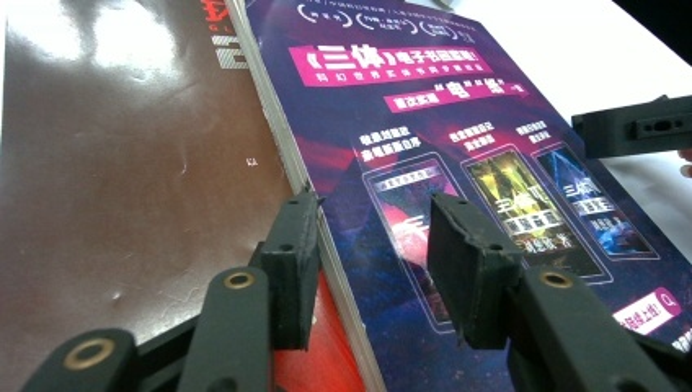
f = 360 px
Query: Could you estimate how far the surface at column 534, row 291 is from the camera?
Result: 0.061 m.
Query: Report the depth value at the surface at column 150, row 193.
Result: 0.097 m.
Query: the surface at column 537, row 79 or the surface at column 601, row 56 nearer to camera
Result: The surface at column 537, row 79.
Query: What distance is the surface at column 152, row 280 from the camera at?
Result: 0.085 m.
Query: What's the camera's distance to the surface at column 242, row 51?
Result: 0.142 m.
